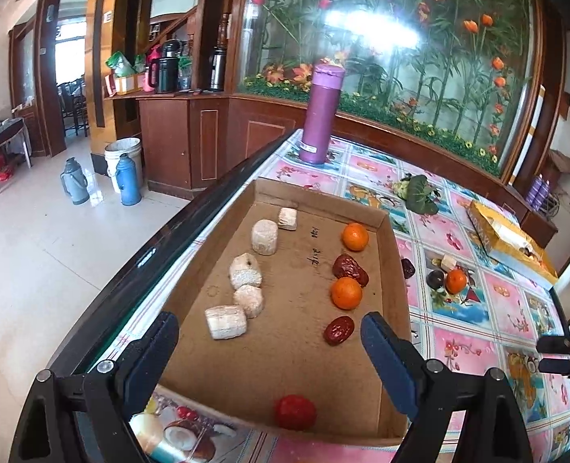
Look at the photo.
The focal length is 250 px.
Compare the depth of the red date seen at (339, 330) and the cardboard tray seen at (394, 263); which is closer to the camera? The red date
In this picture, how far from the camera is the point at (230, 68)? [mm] ~1210 millimetres
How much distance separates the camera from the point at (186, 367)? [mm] ~171 millimetres
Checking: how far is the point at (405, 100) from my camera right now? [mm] ~1147 millimetres
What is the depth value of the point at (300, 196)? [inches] ~14.2 inches
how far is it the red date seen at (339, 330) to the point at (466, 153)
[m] ~1.533 metres
